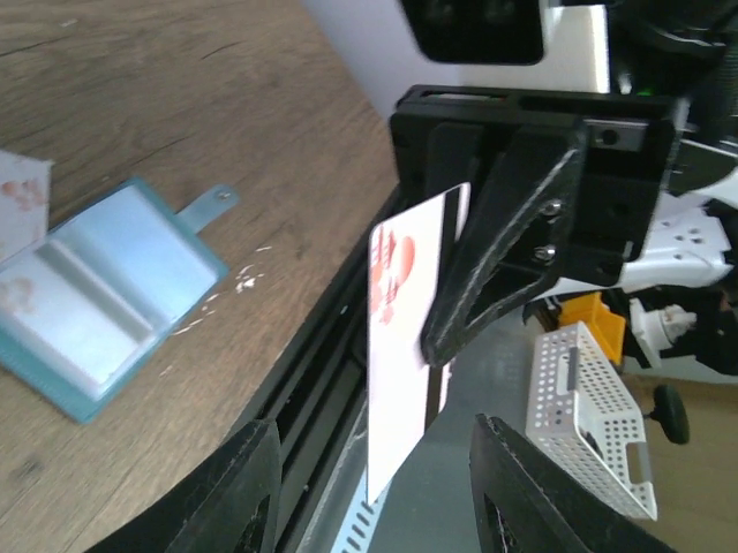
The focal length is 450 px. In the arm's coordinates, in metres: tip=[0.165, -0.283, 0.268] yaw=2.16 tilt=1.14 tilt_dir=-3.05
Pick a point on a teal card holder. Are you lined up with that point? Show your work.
Teal card holder: at (98, 293)
Spot straight below the gripper: (51, 494)
Offset right in the image ≈ -0.010 m, after correcting for the viewing angle (in raw pixels, the point is right of the landing spot)
Offset up in the image ≈ 0.121 m
Image right, in the arm's axes = (cos(yaw), sin(yaw)) = (cos(2.16), sin(2.16)) = (-0.556, 0.831)
Image up, in the arm's axes = (-sin(yaw), cos(yaw)) = (-0.831, -0.556)
Move = offset right × image right + offset up × image up = -0.010 × (-0.556, 0.831) + 0.121 × (-0.831, -0.556) = (-0.095, -0.076) m
Goal = tip + move = (0.165, -0.283) + (-0.095, -0.076) = (0.070, -0.359) m
Length of the move = √((-0.095)² + (-0.076)²) = 0.122 m
Lined up (within 0.02 m)? 0.122 ≥ 0.02, so no
